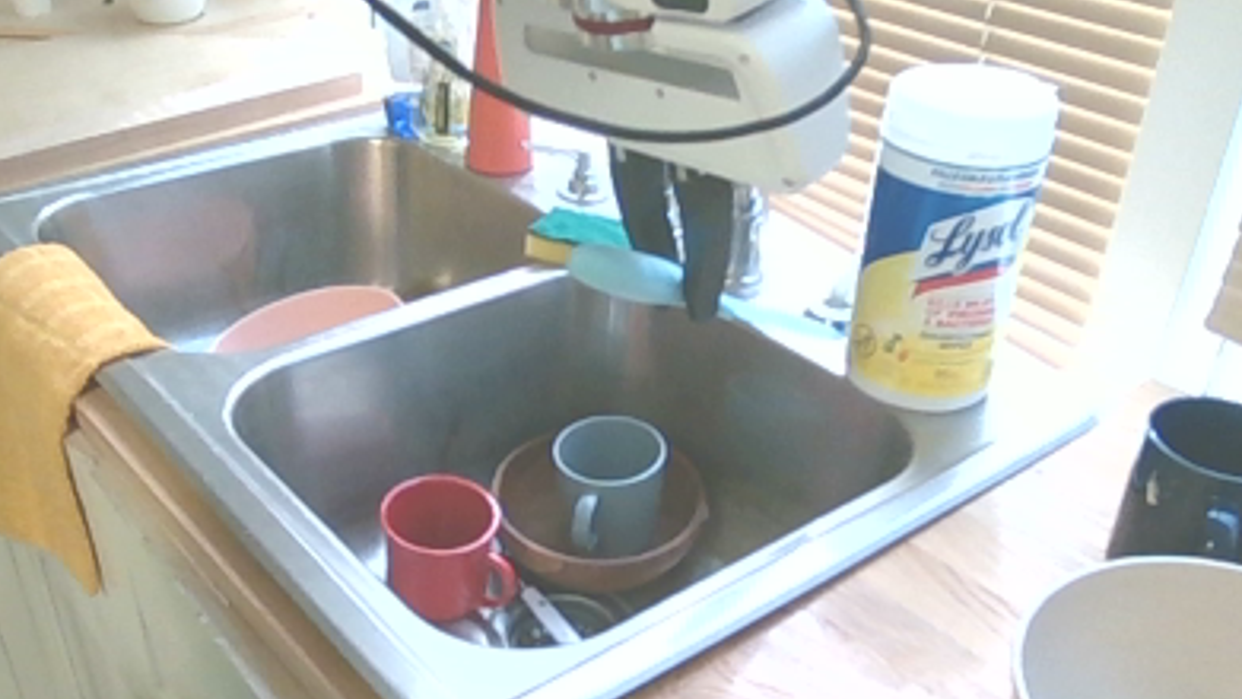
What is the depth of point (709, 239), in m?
0.618
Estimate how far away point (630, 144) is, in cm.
60.7
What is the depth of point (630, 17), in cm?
53.5
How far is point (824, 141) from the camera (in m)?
0.521
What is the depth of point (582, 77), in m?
0.595
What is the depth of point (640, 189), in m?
0.621
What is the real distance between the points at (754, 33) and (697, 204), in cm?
11.5
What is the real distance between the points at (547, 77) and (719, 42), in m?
0.133
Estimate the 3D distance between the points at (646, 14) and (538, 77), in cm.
9.9
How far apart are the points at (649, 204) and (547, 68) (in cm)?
8.2
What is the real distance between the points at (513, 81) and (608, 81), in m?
0.077
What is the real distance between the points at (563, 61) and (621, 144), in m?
0.047
